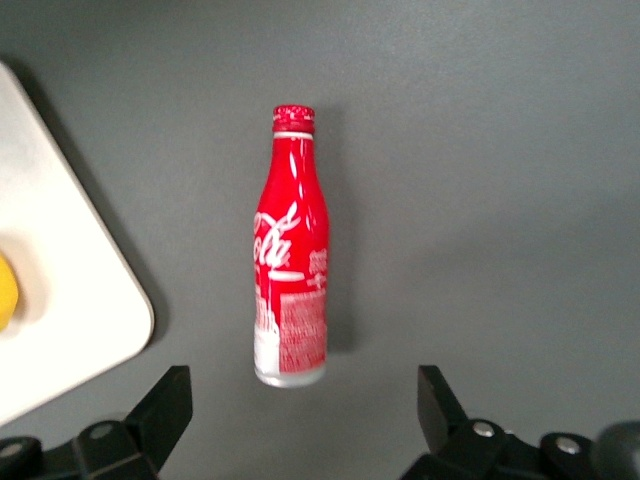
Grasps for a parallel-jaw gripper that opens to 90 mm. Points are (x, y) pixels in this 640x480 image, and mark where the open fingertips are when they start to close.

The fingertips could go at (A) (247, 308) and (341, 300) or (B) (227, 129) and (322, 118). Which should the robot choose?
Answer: A

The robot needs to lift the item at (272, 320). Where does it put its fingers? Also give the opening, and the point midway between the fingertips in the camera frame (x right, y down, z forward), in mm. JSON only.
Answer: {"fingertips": [[248, 243], [344, 245]], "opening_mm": 69, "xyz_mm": [-21, 3, 273]}

